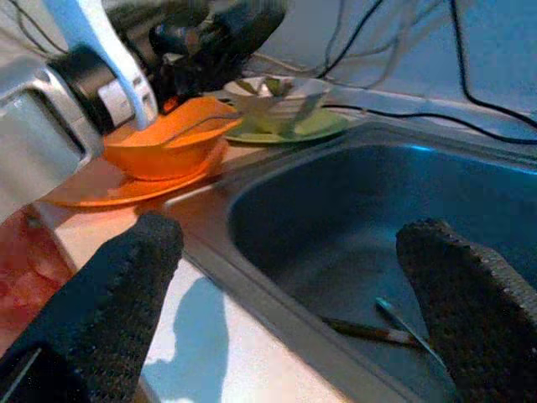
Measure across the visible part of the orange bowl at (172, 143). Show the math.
Physical span ~ 13.1 cm
Opposite edges: (117, 165), (237, 118)
Span in the image = sqrt((237 - 117)**2 + (165 - 118)**2) = 129 px
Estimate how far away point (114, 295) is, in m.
0.06
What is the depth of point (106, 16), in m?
0.18
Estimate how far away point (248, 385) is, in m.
0.17
